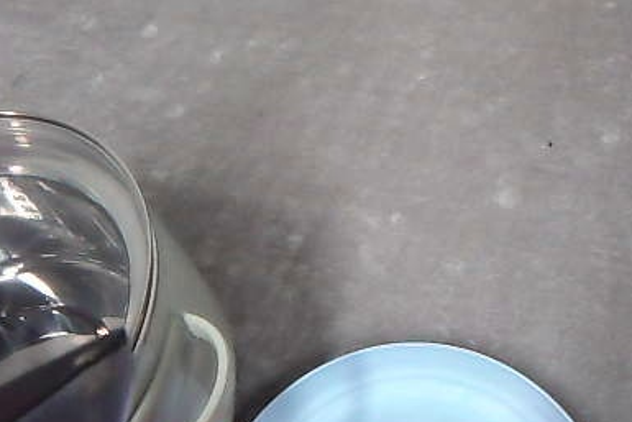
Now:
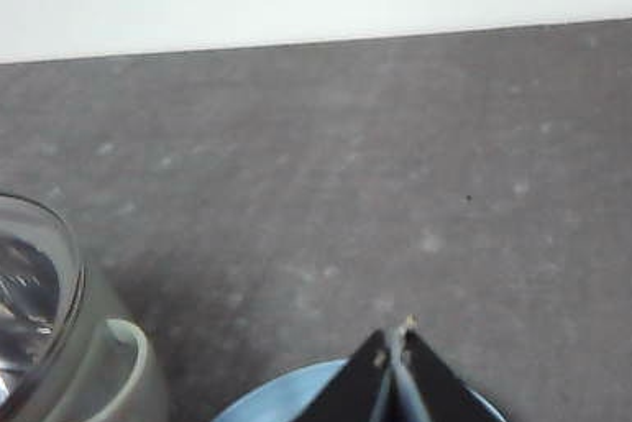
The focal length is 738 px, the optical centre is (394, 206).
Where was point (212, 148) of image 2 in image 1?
[267, 44]
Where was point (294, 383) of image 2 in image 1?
[362, 359]
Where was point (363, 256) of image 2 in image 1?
[433, 205]
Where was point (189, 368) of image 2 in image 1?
[249, 316]
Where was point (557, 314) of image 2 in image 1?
out of view
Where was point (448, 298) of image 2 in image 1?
[524, 267]
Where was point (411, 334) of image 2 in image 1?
on the gripper
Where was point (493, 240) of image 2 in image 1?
[576, 202]
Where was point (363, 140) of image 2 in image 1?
[435, 54]
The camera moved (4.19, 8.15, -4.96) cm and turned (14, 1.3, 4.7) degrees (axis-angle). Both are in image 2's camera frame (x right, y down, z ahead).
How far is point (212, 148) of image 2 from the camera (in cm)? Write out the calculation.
Match in image 1: (267, 44)
Lens distortion: small
With the camera's turn undone = (267, 44) rotated by (-14, -1.3, -4.7) degrees = (247, 238)
Parallax in y = 238 - 148 = 90 px
Pixels from centre = 238 - 206 = 32 px
Depth = (focal length · move down - pixels from centre · move ahead) / parallax = (738 · 8.15 - 32 · (-4.96)) / 90 = (6014.7 - (-158.72)) / 90 = 6173.42 / 90 = 68.6 cm
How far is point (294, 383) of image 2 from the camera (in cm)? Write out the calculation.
Match in image 1: (362, 359)
Lens distortion: small
With the camera's turn undone = (362, 359) rotated by (-14, -1.3, -4.7) degrees = (363, 565)
Parallax in y = 565 - 383 = 182 px
Pixels from centre = 565 - 206 = 359 px
Depth = (focal length · move down - pixels from centre · move ahead) / parallax = (738 · 8.15 - 359 · (-4.96)) / 182 = (6014.7 - (-1780.64)) / 182 = 7795.34 / 182 = 42.8 cm
